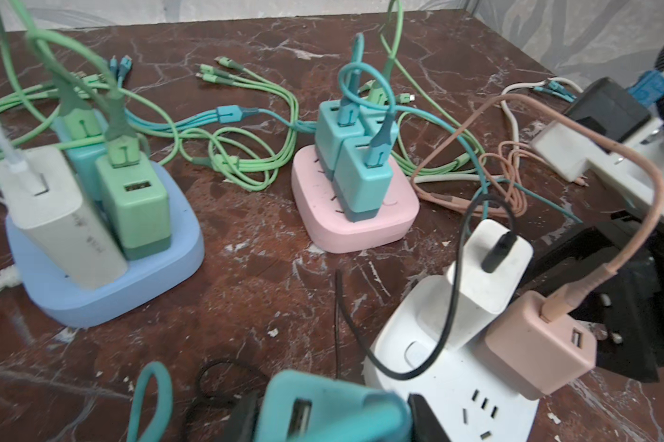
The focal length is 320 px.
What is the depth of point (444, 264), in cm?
28.2
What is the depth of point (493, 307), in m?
0.160
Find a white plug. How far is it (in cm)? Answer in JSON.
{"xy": [51, 211], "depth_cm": 14.1}
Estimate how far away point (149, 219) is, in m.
0.176
